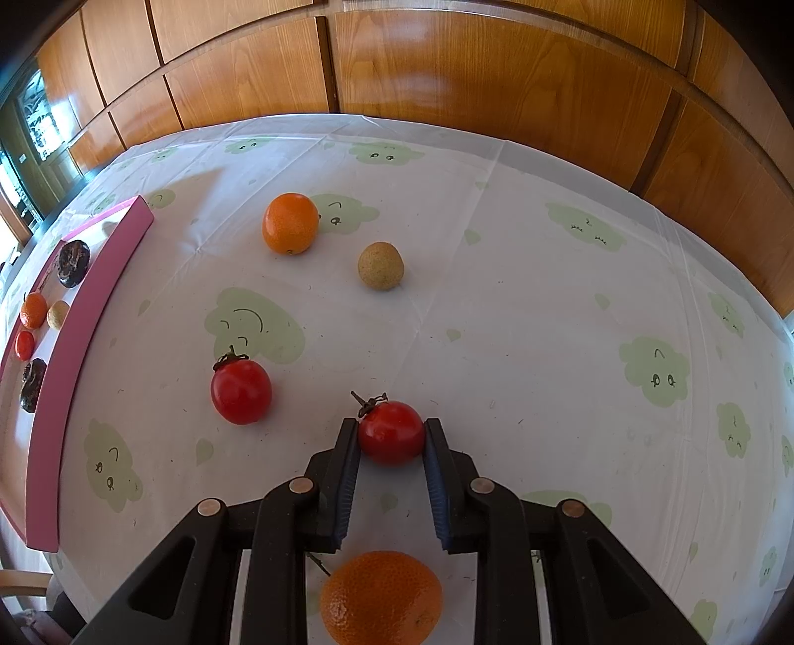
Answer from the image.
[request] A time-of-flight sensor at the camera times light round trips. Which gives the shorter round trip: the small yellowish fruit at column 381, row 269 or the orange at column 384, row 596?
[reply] The orange.
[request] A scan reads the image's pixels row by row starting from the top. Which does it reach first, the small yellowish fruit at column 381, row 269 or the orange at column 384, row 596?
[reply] The small yellowish fruit.
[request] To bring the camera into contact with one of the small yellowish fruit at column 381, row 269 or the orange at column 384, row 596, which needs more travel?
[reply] The small yellowish fruit.
